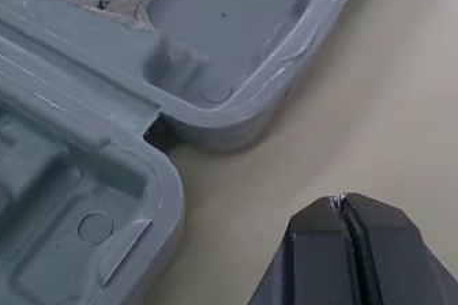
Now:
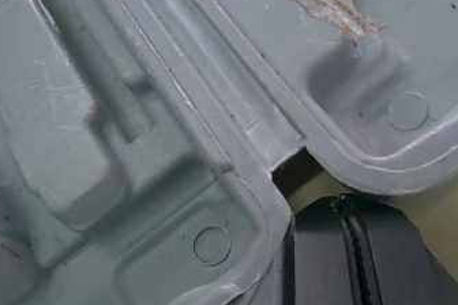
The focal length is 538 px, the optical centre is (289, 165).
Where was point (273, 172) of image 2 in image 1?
moved
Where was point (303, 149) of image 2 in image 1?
moved
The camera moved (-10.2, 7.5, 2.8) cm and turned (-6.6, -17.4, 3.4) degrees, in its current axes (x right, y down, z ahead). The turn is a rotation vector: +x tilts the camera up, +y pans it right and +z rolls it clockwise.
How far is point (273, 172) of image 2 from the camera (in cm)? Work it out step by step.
Match in image 1: it moved, so can't triangulate
Depth ≈ 8.9 cm
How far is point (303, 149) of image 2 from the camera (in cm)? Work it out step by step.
Match in image 1: it moved, so can't triangulate
Depth ≈ 8.9 cm
